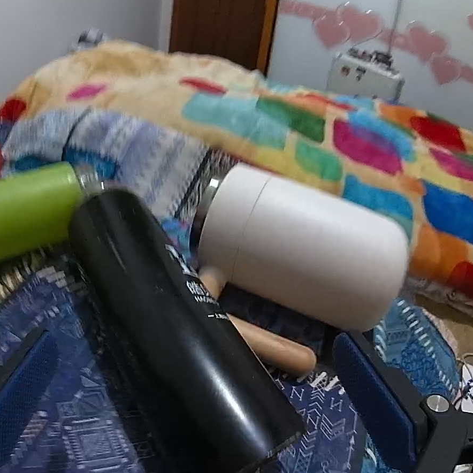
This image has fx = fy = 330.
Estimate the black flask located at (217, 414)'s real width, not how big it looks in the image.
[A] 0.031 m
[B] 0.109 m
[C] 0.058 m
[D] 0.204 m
C

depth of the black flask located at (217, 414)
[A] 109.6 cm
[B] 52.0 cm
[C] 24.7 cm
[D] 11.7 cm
D

